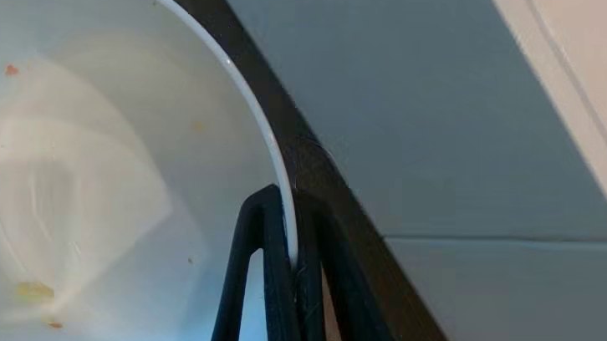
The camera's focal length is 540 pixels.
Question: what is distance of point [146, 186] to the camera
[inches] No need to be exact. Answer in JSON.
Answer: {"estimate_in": 7}

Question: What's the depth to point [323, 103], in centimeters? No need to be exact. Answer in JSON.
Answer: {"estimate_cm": 50}

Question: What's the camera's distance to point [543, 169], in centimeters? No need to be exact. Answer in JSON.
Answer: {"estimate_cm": 35}

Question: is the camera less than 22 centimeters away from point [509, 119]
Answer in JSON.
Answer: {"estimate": false}

